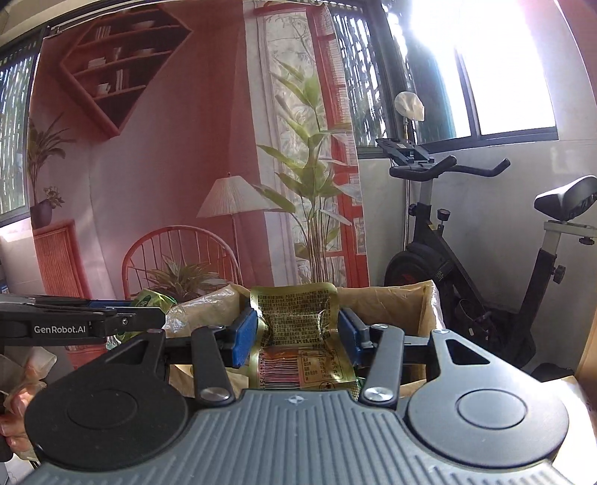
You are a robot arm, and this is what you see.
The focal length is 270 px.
**Question:** Tell me the distance between the surface at (451, 288) and the surface at (488, 184). I need it in meters.
**Answer:** That's roughly 0.472 m.

**Question:** Depth to the surface at (488, 184), please. I need it in meters.
**Answer:** Maybe 0.949 m.

**Question:** Checking: how far is the surface at (397, 167) from my camera right now? I need it in meters.
**Answer:** Somewhere near 0.897 m.

